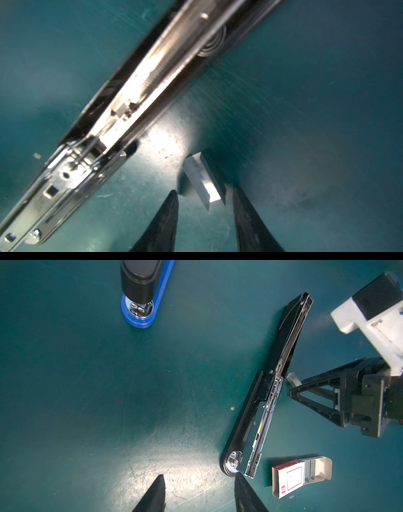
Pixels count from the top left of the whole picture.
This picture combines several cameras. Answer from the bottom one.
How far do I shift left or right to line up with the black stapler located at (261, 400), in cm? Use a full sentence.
With respect to the gripper tips, the lateral displacement of the black stapler located at (261, 400) is 8.6 cm right.

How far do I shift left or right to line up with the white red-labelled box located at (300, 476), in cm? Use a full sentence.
With respect to the gripper tips, the lateral displacement of the white red-labelled box located at (300, 476) is 17.5 cm right.

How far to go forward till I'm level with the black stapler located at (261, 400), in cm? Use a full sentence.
The forward distance from the fingertips along the gripper's axis to the black stapler located at (261, 400) is 10.5 cm.

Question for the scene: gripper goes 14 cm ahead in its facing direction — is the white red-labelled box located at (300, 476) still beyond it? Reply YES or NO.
NO

